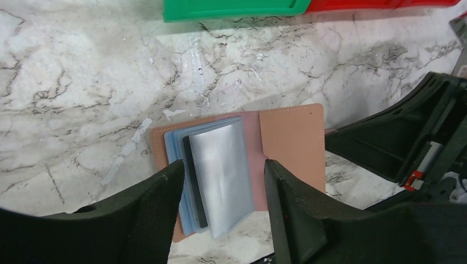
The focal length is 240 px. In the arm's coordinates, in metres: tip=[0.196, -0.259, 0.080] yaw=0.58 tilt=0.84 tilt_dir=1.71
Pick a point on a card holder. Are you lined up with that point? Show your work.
Card holder: at (292, 143)
Going straight down, the gripper lands at: (203, 152)
Error right in the image: about 0.085 m
Error up in the image: about 0.000 m
Image right, in the arm's axes = (cos(yaw), sin(yaw)) = (cos(0.58), sin(0.58)) = (0.836, 0.548)
Image up, in the arm's axes = (-sin(yaw), cos(yaw)) = (-0.548, 0.836)
Move = error right * image right + error up * image up = 0.085 * (0.836, 0.548) + 0.000 * (-0.548, 0.836) = (0.071, 0.047) m
Goal = tip + move = (0.196, -0.259) + (0.071, 0.047) = (0.267, -0.212) m
Length of the move = sqrt(0.071^2 + 0.047^2) = 0.085 m
Lined up (within 0.02 m)? 0.085 >= 0.02, so no
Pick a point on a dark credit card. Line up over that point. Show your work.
Dark credit card: at (190, 181)
Going straight down, the gripper lands at: (203, 152)
Error right in the image: about -0.010 m
Error up in the image: about -0.024 m
Image right, in the arm's axes = (cos(yaw), sin(yaw)) = (cos(0.58), sin(0.58)) = (0.836, 0.548)
Image up, in the arm's axes = (-sin(yaw), cos(yaw)) = (-0.548, 0.836)
Move = error right * image right + error up * image up = -0.010 * (0.836, 0.548) + (-0.024) * (-0.548, 0.836) = (0.005, -0.026) m
Goal = tip + move = (0.196, -0.259) + (0.005, -0.026) = (0.201, -0.285) m
Length of the move = sqrt(0.005^2 + (-0.026)^2) = 0.026 m
Lined up to begin with (within 0.02 m)? 0.026 >= 0.02, so no
